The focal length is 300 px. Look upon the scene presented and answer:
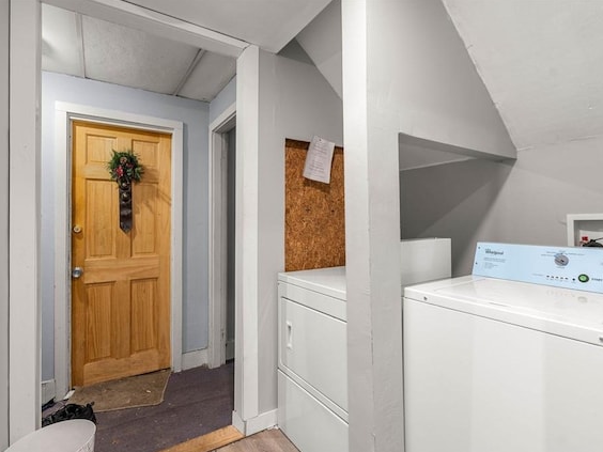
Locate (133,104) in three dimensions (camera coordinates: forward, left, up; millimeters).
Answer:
(2493, 1407, 1016)

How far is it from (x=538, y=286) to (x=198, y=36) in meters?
1.95

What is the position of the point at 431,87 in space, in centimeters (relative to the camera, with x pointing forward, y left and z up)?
(127, -54, 58)

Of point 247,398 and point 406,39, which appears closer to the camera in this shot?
point 406,39

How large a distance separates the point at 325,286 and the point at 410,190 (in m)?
1.21

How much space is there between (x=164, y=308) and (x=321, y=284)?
1.85m

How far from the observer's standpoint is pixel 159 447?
5.57 ft

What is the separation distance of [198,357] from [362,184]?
2.42 meters

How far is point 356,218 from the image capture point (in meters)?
1.12

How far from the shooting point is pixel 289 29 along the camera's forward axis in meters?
1.60

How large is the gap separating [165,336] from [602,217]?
303cm

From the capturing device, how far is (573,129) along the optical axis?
4.69 ft

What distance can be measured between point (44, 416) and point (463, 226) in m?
3.01

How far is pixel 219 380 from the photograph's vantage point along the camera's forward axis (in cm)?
248

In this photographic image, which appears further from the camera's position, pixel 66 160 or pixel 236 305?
pixel 66 160

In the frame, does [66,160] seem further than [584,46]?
Yes

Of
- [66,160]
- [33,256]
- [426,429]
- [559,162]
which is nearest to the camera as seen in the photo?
[426,429]

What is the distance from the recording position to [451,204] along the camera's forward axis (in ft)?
6.44

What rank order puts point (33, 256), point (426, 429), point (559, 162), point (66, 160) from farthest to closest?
point (66, 160), point (559, 162), point (33, 256), point (426, 429)

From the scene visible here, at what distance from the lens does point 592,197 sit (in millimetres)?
1419

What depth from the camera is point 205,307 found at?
109 inches

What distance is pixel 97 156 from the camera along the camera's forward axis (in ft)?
8.02

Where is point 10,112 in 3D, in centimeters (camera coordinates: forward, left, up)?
(121, 119, 46)
